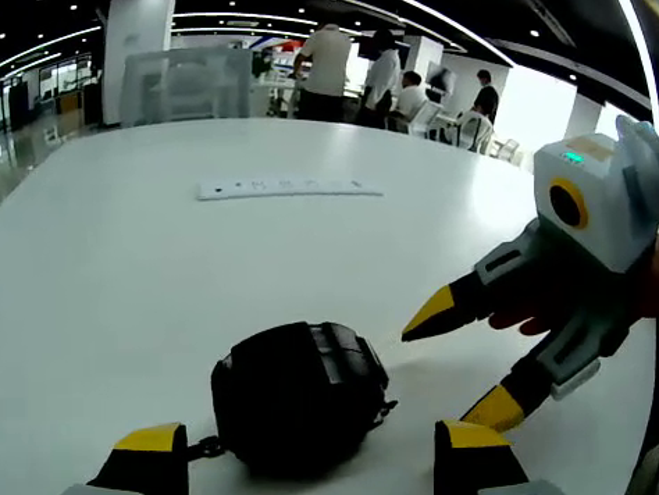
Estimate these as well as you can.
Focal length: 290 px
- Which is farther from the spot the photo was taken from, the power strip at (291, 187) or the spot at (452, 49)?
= spot at (452, 49)
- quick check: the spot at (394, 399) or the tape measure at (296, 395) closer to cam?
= tape measure at (296, 395)
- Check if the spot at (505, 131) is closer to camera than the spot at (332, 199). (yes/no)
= No
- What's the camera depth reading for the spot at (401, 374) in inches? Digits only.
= 8.2
